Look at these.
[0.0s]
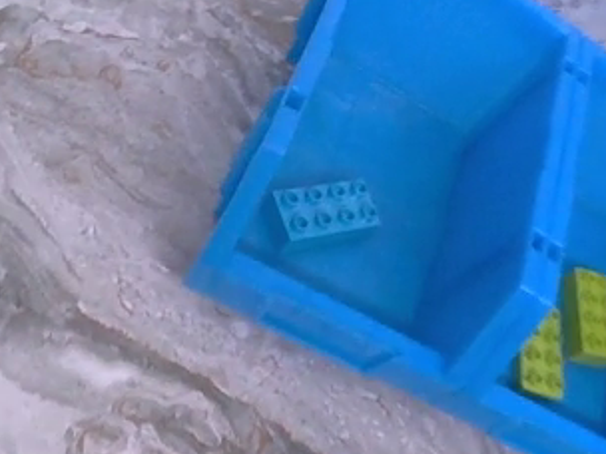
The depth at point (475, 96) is 21 inches.
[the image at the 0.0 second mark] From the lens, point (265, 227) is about 18 inches away.
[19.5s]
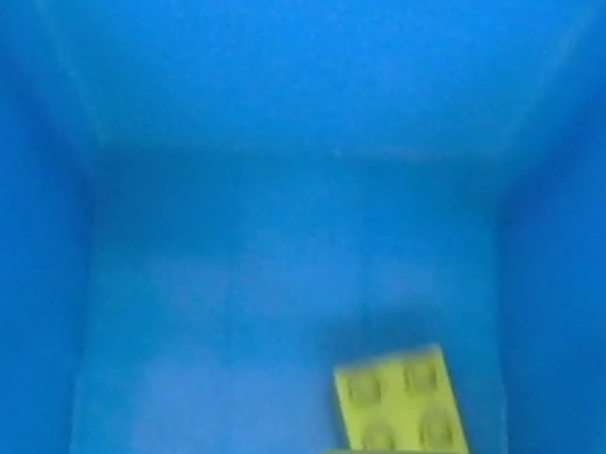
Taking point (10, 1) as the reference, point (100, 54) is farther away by 1 inch.
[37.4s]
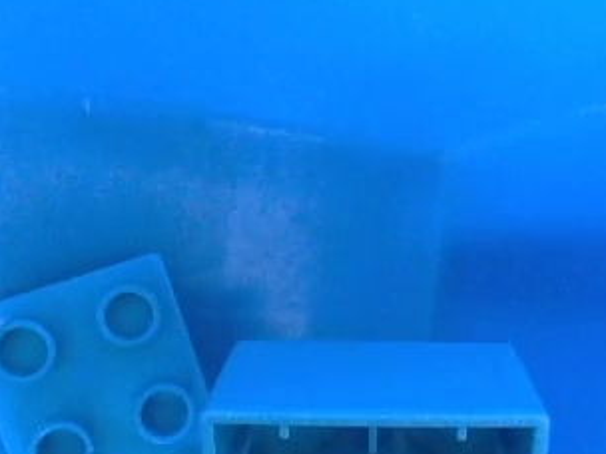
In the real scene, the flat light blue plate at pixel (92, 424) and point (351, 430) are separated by 2 inches, point to point.
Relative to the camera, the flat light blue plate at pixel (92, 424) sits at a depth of 5 inches.
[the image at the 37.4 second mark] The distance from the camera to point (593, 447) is 4 inches.
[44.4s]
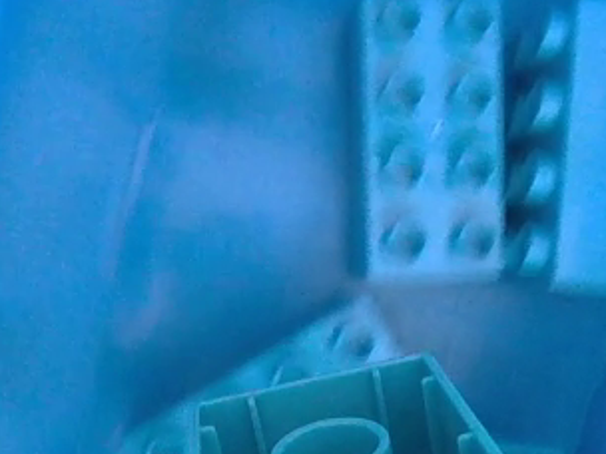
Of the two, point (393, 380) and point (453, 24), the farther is point (453, 24).
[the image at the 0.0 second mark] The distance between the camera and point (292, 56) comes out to 21 inches.
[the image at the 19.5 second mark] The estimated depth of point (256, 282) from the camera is 9 inches.
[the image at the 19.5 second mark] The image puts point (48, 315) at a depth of 8 inches.
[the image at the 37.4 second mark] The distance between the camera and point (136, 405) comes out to 5 inches.
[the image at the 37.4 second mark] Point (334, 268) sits 6 inches from the camera.
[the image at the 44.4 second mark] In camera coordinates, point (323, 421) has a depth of 4 inches.
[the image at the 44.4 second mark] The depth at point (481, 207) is 7 inches.
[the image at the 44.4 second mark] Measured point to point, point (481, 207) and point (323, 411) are 4 inches apart.
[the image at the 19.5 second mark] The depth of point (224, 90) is 9 inches.
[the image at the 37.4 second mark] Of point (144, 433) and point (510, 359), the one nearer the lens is point (510, 359).
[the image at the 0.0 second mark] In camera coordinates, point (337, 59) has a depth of 21 inches.
